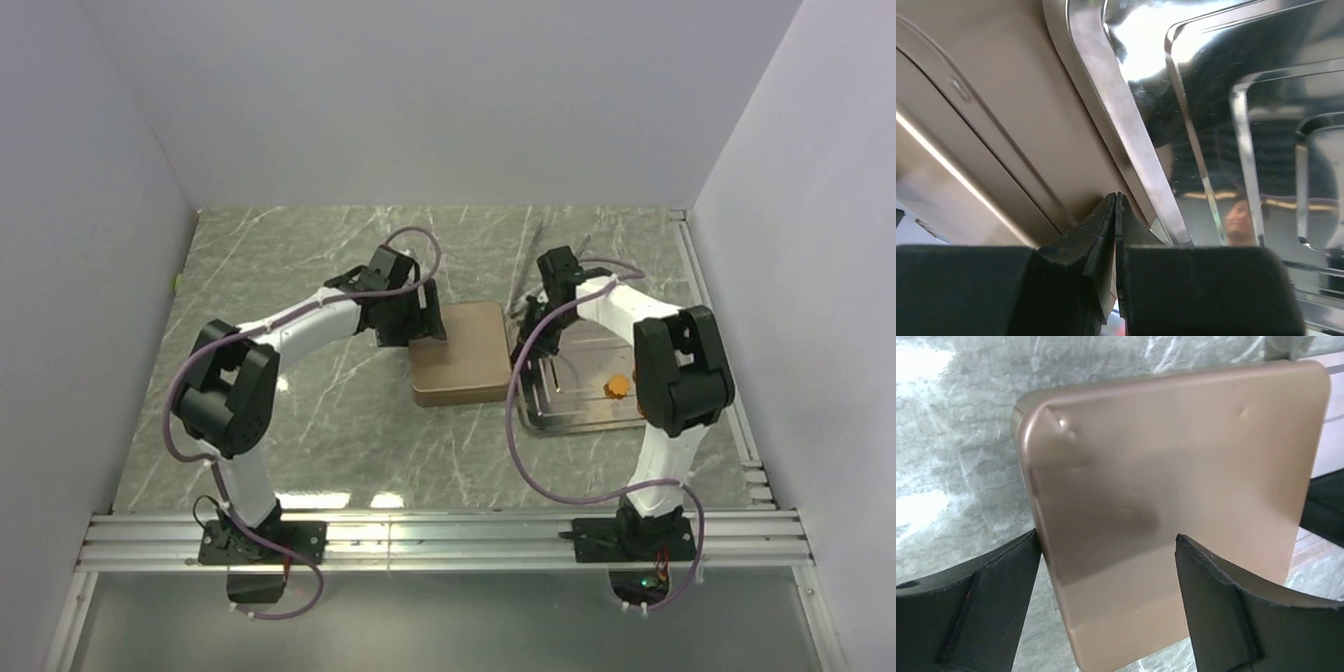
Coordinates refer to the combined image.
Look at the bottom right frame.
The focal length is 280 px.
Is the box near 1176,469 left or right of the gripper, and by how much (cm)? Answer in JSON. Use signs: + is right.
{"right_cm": 3.4}
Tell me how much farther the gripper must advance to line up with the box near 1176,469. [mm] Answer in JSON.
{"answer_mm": 20}
